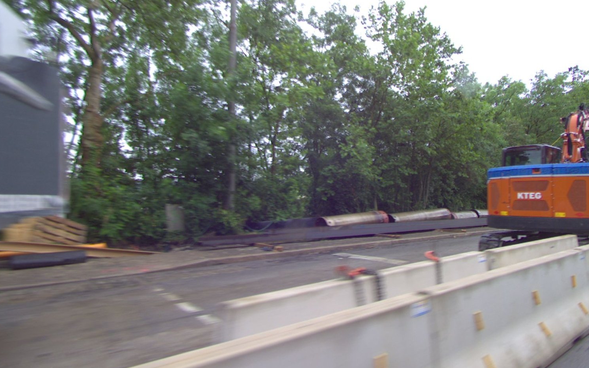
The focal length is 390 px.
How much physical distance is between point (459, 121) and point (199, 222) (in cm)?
1404

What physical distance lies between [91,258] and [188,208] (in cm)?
377

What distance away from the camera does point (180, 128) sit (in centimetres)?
1247

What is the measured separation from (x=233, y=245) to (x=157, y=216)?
8.84 feet

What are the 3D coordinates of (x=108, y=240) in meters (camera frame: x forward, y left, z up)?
(10.71, 5.03, -1.48)

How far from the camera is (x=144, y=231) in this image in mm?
11286

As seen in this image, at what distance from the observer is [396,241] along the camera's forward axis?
12459mm

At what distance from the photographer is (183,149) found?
13.0 m

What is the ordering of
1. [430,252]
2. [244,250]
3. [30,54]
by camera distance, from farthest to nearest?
[430,252] → [244,250] → [30,54]

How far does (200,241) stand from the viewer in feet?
32.6

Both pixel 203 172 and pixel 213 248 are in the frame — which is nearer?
pixel 213 248

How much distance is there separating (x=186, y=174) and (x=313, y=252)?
17.7 ft

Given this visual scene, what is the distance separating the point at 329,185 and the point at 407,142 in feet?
20.5

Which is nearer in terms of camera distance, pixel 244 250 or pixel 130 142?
pixel 244 250

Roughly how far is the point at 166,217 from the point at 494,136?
22.9 metres

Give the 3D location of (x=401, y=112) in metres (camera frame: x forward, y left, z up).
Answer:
(17.13, -4.72, 3.03)

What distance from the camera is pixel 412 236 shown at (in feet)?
42.8

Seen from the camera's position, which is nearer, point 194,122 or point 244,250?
point 244,250

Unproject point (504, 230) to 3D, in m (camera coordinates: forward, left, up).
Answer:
(9.29, -5.07, -1.07)

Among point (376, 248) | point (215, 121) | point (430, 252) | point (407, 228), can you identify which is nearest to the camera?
point (430, 252)

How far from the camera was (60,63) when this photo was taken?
13.2 ft

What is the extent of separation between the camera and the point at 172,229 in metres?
11.9

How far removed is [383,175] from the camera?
66.5ft
